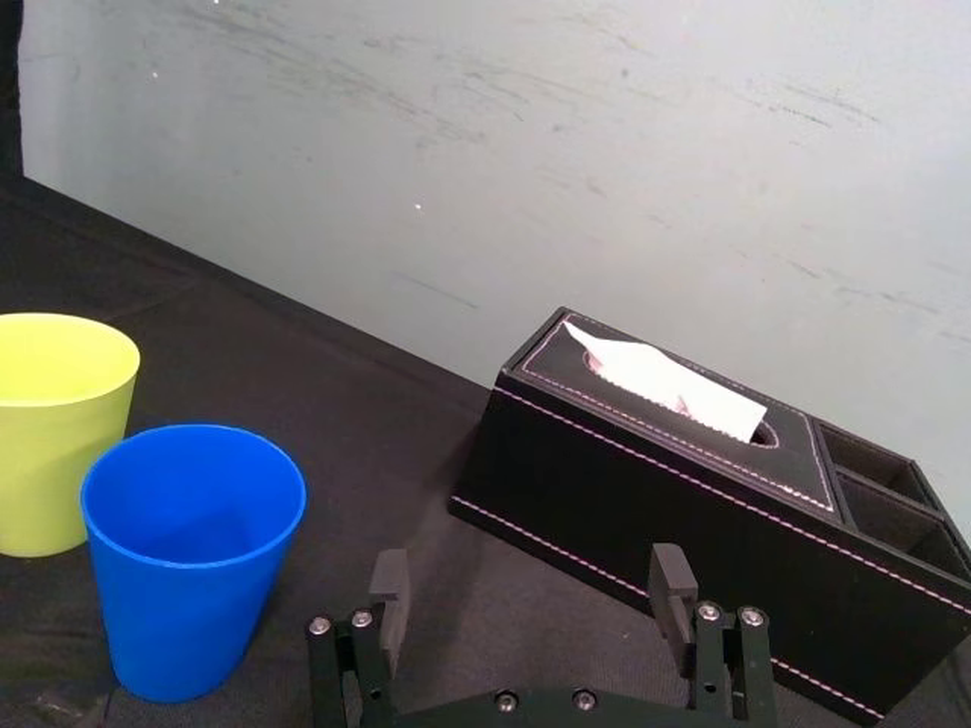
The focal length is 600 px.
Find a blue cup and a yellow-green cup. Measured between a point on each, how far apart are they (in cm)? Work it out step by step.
Blue cup: pixel (190, 507), depth ≈ 22.0 cm
Yellow-green cup: pixel (69, 367), depth ≈ 24.7 cm
Gap in the image plane ≈ 8.3 cm
Depth gap = 24.7 − 22.0 = 2.7 cm
Straight-line distance = √(gap in the image plane² + depth gap²) = √(8.3² + 2.7²) = 8.7 cm
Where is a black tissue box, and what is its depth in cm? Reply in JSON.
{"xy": [810, 524], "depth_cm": 26.4}
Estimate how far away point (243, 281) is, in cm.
49.5
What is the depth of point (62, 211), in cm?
50.5
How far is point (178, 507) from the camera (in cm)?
21.8
